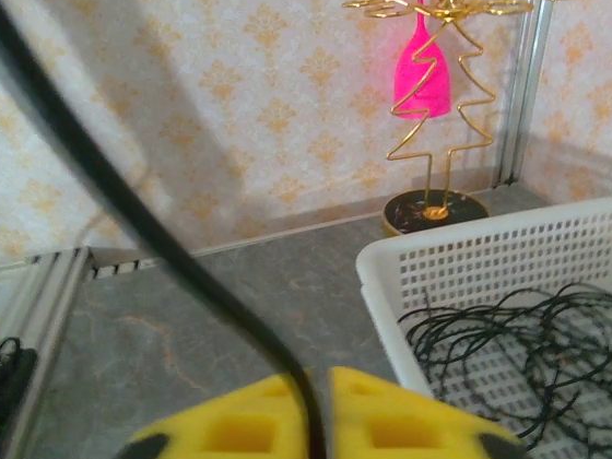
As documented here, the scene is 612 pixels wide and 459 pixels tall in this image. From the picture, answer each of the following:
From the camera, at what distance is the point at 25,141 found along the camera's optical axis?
0.582 metres

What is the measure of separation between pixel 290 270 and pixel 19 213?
40.7cm

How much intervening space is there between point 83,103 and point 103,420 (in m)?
0.398

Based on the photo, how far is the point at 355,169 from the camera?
0.714m

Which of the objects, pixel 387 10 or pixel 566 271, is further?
pixel 387 10

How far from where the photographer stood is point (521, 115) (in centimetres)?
69.7

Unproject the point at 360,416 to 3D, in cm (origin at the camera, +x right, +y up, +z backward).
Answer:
(0.9, -3.1, -6.9)

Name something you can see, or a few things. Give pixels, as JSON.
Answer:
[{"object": "black cable", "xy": [131, 198]}]

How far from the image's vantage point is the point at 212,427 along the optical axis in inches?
2.65

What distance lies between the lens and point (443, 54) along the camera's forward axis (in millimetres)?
582

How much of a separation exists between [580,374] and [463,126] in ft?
1.489

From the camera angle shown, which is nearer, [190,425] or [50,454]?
[190,425]

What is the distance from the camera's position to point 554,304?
443 millimetres

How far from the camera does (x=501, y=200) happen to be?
2.222 ft

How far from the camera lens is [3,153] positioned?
1.914 ft

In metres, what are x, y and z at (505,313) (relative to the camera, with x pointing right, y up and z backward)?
(0.213, -0.089, -0.448)

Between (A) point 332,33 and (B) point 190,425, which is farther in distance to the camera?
(A) point 332,33

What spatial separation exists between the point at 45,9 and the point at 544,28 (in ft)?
2.226
